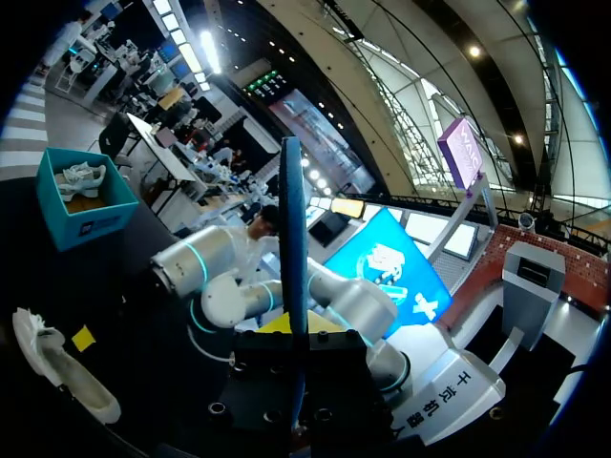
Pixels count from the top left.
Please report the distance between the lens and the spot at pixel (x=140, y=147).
roughly 2.646m
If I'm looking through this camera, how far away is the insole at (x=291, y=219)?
roughly 0.075m
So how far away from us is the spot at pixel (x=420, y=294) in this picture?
roughly 1.312m
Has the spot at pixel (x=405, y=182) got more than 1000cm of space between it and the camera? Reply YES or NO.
NO
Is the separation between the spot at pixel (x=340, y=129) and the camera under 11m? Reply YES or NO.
YES
